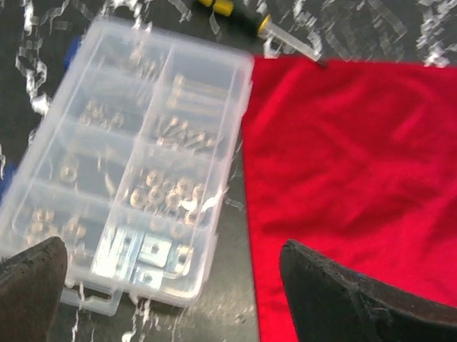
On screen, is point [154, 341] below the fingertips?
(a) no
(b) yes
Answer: (b)
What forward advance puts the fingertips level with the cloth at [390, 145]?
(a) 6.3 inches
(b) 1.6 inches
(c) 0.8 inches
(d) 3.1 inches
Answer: (a)
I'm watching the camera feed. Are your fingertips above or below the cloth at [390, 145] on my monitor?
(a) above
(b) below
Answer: (b)
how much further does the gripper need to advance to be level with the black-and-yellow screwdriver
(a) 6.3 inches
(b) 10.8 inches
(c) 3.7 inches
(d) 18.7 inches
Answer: (b)
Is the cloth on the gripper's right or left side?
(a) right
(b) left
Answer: (a)
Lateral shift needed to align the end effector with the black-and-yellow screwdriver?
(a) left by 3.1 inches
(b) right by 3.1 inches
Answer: (b)
